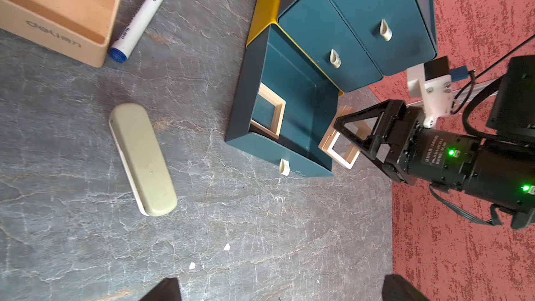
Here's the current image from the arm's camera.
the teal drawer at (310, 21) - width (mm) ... 67
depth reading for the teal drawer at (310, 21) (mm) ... 286
